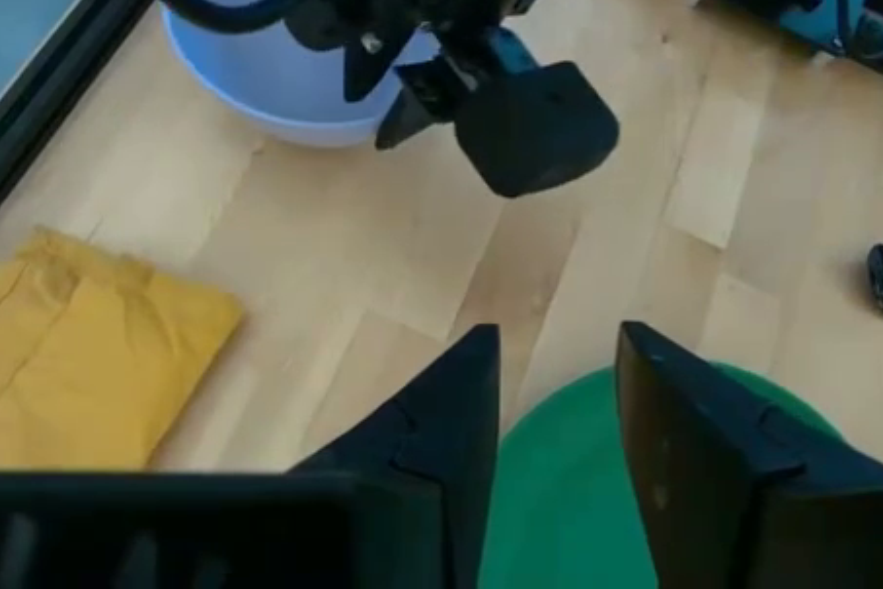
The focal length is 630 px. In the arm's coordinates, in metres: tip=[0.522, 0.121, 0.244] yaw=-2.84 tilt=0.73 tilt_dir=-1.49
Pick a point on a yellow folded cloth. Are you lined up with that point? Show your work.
Yellow folded cloth: pixel (41, 346)
Going straight down, the gripper lands at: (438, 443)
Gap right in the picture: about -0.193 m
Gap up in the picture: about 0.041 m
Picture right, in the arm's axes = (cos(yaw), sin(yaw)) = (cos(-2.84), sin(-2.84)) = (-0.955, -0.297)
Picture up, in the arm's axes = (-sin(yaw), cos(yaw)) = (0.297, -0.955)
Move = gap right * picture right + gap up * picture up = -0.193 * (-0.955, -0.297) + 0.041 * (0.297, -0.955) = (0.196, 0.018) m
New position = tip + move = (0.522, 0.121) + (0.196, 0.018) = (0.718, 0.139) m
Distance to move = sqrt(0.196^2 + 0.018^2) = 0.197 m
Lined up (within 0.02 m)? 0.197 >= 0.02, so no
